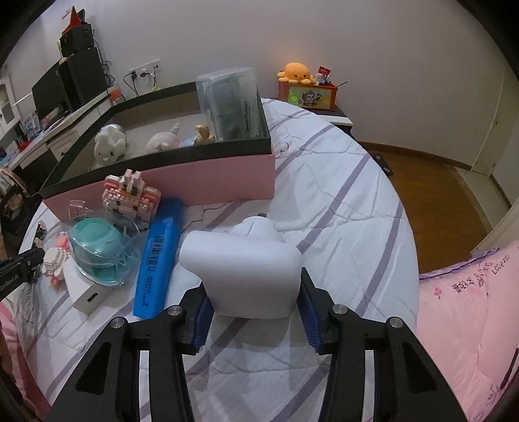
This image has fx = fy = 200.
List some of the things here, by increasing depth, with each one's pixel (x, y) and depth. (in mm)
clear plastic box: [105, 245], 112 mm
pink block figurine: [128, 195], 128 mm
pink storage box: [231, 179], 152 mm
clear plastic box: [228, 97], 163 mm
white plush toy: [169, 140], 174 mm
white plush toy: [110, 141], 199 mm
orange octopus plush: [294, 73], 828 mm
red box: [322, 97], 927 mm

